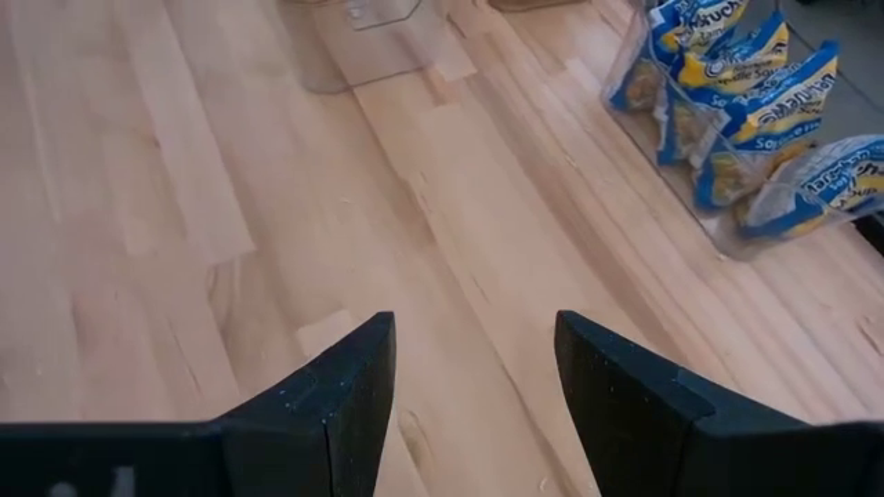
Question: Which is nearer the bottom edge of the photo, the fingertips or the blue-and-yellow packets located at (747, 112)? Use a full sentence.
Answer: The fingertips are nearer the bottom of the photo than the blue-and-yellow packets located at (747, 112).

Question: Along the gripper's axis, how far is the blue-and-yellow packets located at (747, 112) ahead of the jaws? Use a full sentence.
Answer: For the fingertips to be even with the blue-and-yellow packets located at (747, 112), the arm must advance 0.284 m.

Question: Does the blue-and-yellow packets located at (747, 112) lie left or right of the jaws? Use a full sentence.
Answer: The lateral correction needed for the blue-and-yellow packets located at (747, 112) is to the right.

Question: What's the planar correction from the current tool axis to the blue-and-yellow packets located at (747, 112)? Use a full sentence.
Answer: Aligning the claw with the blue-and-yellow packets located at (747, 112) in the gripper frame takes 0.242 m to the right and 0.035 m up.

